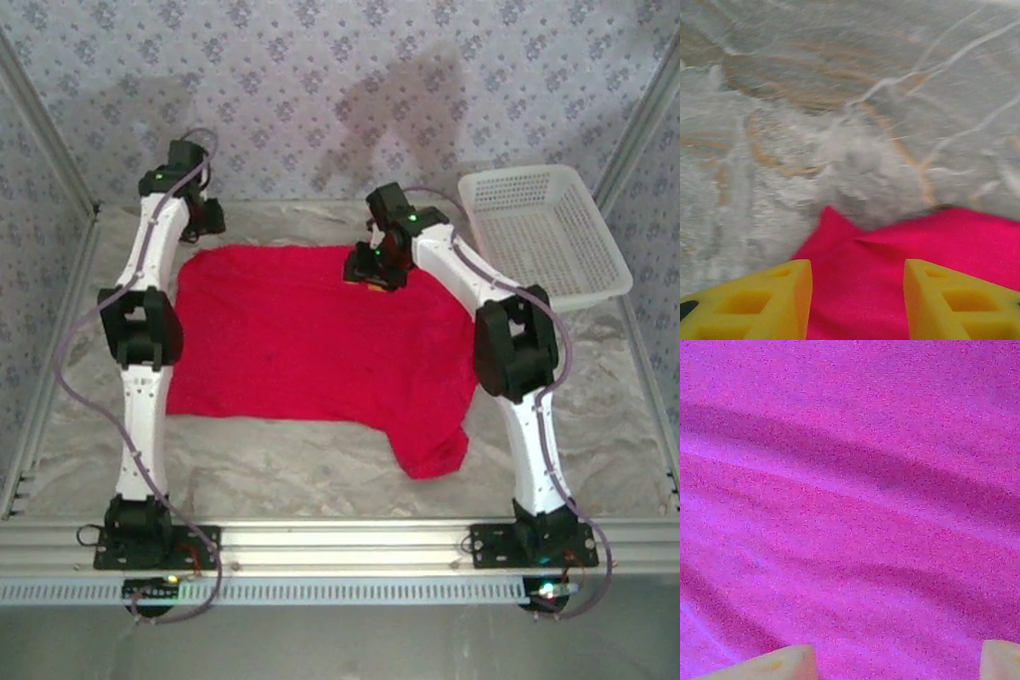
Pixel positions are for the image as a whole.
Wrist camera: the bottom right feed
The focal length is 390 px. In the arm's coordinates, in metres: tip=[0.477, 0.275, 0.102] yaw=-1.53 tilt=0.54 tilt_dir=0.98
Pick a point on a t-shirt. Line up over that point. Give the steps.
T-shirt: pixel (893, 472)
Going straight down, the gripper lands at: (979, 572)
Gap right in the image ~ -0.037 m
Gap up in the image ~ 0.043 m
Image right, in the arm's axes = (cos(yaw), sin(yaw)) = (cos(-1.53), sin(-1.53)) = (0.041, -0.999)
Image up, in the arm's axes = (-sin(yaw), cos(yaw)) = (0.999, 0.041)
Move = gap right * image right + gap up * image up = -0.037 * (0.041, -0.999) + 0.043 * (0.999, 0.041) = (0.041, 0.039) m
New position = tip + move = (0.477, 0.275) + (0.041, 0.039) = (0.518, 0.314) m
Distance to move = sqrt(0.041**2 + 0.039**2) = 0.057 m
Lined up before moving (within 0.02 m)? 0.057 >= 0.02, so no
